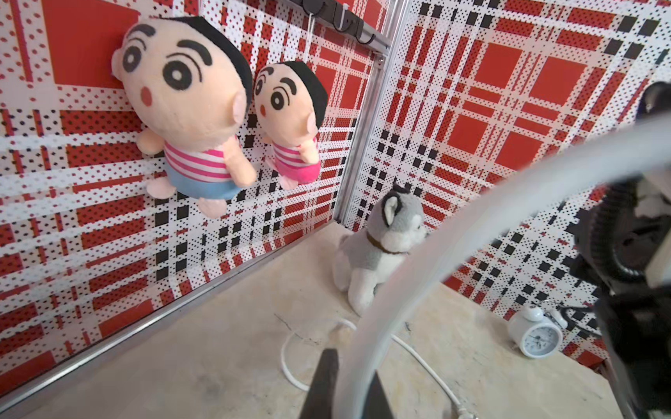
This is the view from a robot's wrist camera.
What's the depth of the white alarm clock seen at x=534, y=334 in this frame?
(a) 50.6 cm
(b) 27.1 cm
(a)
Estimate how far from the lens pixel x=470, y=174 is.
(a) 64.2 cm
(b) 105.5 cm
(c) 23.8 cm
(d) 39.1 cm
(a)
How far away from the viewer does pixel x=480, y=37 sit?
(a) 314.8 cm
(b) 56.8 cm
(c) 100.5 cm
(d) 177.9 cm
(b)
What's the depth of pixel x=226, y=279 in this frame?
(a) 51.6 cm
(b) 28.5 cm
(a)
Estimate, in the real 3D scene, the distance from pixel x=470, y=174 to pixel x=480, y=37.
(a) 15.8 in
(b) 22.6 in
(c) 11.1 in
(c)
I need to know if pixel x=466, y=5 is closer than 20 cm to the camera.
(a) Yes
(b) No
(b)
